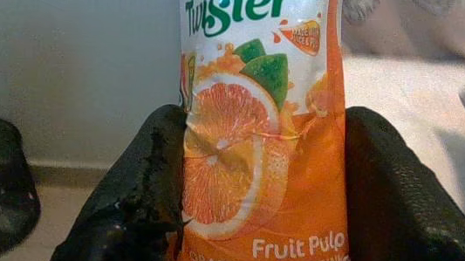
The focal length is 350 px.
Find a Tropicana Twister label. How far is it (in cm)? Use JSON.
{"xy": [263, 98], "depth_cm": 7.8}
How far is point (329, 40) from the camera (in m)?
0.082
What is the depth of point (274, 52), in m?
0.078
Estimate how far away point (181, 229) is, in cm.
7.6
